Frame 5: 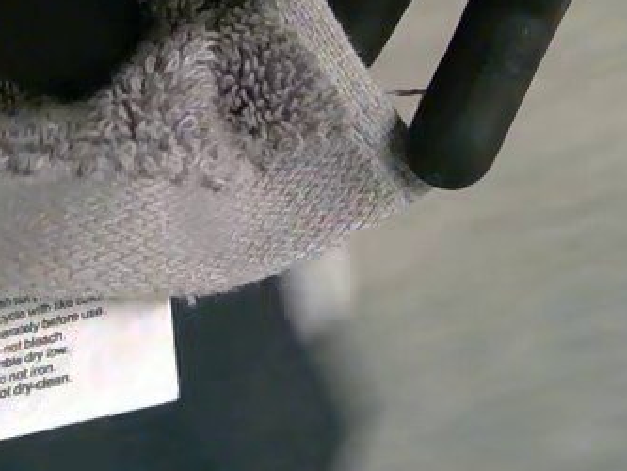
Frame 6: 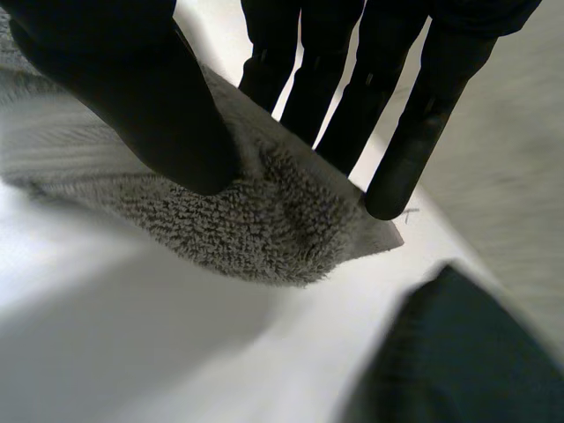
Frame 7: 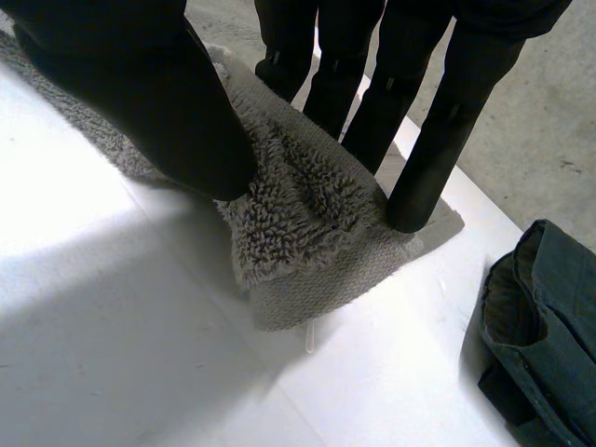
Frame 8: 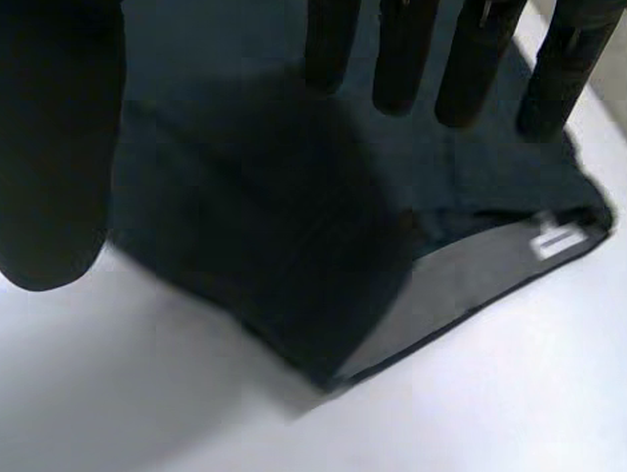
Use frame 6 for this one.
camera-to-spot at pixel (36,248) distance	15.9 cm.
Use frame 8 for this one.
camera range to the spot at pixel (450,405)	26.0 cm.
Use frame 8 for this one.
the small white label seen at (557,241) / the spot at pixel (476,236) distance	9.3 cm.
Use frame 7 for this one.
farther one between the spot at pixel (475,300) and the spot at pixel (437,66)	The spot at pixel (437,66).
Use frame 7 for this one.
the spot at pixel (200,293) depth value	15.6 cm.
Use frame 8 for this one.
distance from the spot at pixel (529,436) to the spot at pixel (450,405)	5.7 cm.
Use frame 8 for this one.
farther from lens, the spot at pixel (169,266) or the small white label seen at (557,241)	The small white label seen at (557,241).
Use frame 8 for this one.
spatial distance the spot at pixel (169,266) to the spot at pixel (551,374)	24.1 cm.
